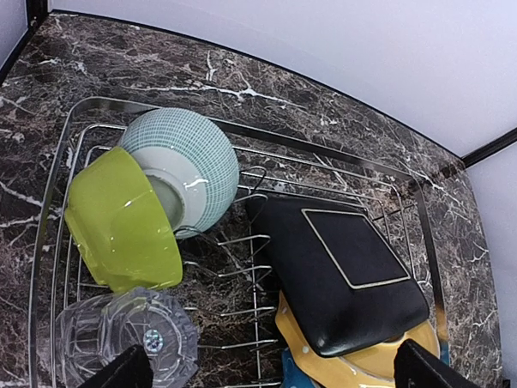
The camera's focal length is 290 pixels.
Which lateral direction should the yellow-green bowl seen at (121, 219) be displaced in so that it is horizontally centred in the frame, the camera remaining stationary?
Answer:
right
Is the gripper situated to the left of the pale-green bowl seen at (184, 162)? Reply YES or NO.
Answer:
NO
